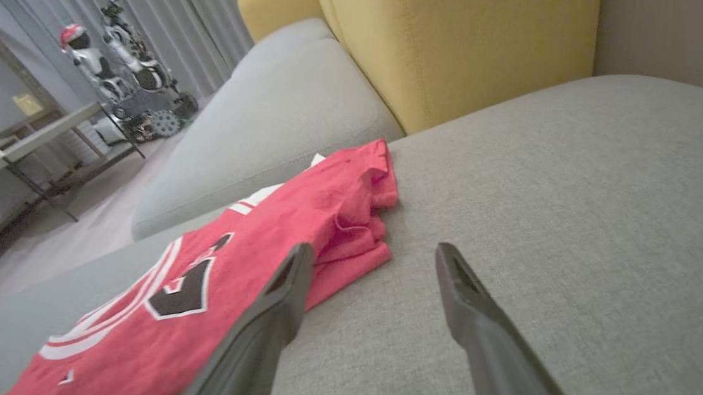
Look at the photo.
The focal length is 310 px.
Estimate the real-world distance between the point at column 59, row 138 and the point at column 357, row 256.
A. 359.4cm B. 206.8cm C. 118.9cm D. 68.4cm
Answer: A. 359.4cm
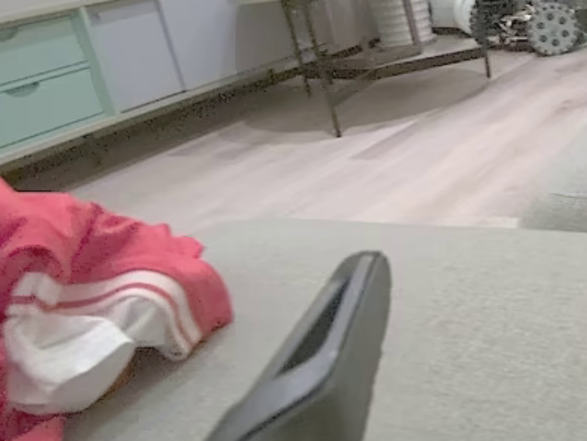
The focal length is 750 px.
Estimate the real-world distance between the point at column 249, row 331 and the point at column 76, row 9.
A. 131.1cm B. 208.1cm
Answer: B. 208.1cm
